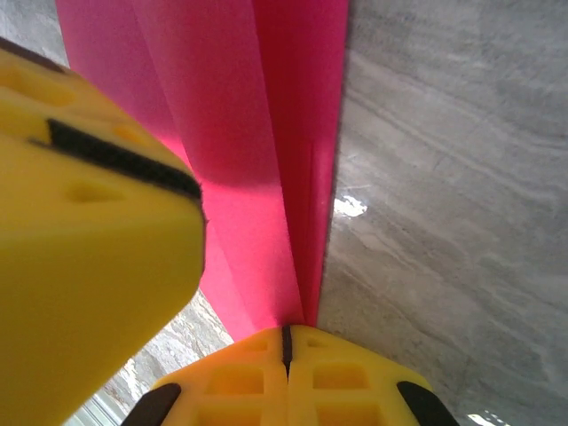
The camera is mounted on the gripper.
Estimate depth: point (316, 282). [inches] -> 3.2 inches
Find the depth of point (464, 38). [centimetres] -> 4.9 centimetres
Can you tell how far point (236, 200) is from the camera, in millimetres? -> 81 millimetres
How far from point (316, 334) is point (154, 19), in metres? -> 0.080 metres
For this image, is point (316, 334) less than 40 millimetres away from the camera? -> no
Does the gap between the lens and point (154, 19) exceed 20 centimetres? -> no
